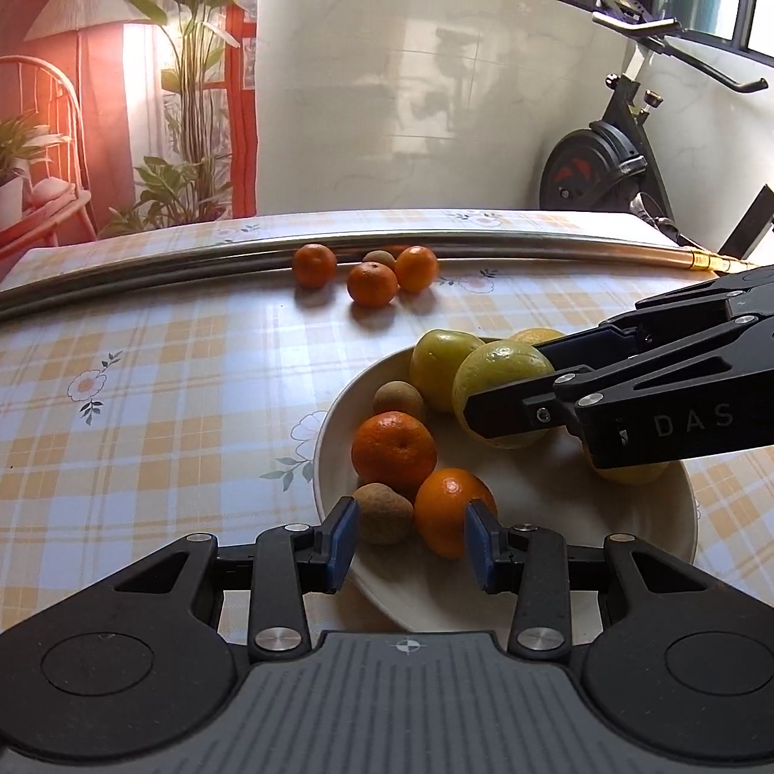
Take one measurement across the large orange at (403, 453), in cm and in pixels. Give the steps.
Physical span ≈ 3.9 cm
Endpoints: (353, 438), (435, 464)
Apparent span = √((435 - 353)² + (464 - 438)²) = 86 px
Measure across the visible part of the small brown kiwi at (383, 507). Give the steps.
Physical span ≈ 2.6 cm
Endpoints: (379, 483), (389, 544)
Apparent span = √((389 - 379)² + (544 - 483)²) = 62 px
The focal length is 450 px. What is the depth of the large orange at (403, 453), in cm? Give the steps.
Depth = focal length × physical span / apparent span = 450 × 3.9 / 86 = 20.4 cm
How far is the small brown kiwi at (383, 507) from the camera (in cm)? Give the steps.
Depth = focal length × physical span / apparent span = 450 × 2.6 / 62 = 18.9 cm
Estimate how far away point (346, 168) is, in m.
1.29
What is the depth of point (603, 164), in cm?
108.1
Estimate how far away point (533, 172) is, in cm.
145.1
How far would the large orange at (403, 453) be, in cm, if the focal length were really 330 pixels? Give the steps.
Depth = focal length × physical span / apparent span = 330 × 3.9 / 86 = 15.0 cm
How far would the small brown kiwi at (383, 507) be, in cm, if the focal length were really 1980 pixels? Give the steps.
Depth = focal length × physical span / apparent span = 1980 × 2.6 / 62 = 83.0 cm
